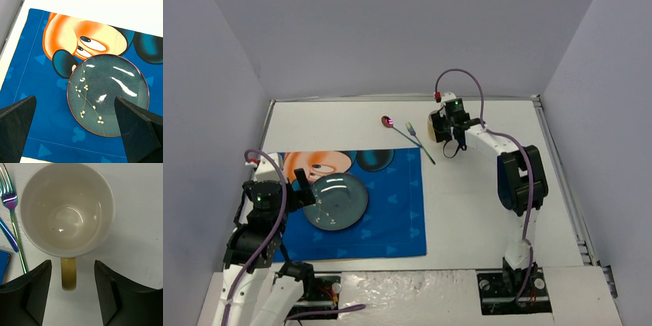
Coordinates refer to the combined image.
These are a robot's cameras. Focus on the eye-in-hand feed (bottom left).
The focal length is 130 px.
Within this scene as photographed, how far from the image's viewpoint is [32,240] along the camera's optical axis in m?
0.104

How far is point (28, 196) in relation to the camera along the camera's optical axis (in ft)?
0.350

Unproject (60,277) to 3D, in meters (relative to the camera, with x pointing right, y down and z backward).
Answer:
(-0.033, 0.052, -0.210)

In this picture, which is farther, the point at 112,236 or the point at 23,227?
the point at 112,236

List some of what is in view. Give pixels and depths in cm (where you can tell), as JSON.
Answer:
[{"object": "mug", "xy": [66, 210]}, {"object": "rainbow fork", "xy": [10, 200], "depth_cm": 19.4}]

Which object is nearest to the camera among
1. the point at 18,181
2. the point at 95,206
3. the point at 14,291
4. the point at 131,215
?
the point at 14,291

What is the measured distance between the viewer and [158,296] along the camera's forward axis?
0.041 metres

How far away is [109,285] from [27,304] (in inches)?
1.94

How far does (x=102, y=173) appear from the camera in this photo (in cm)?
21.1

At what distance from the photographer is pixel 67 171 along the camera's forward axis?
0.110m

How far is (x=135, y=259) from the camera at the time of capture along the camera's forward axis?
224mm

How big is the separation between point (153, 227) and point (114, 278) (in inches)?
6.79

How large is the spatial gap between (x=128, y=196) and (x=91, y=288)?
0.159m

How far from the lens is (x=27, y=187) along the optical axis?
0.103m

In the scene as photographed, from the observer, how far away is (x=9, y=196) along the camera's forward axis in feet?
0.634

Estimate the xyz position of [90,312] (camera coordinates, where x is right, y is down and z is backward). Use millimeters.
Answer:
(15, 111, -219)

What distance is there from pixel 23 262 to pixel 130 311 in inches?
7.11

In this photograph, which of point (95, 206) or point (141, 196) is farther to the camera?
point (141, 196)
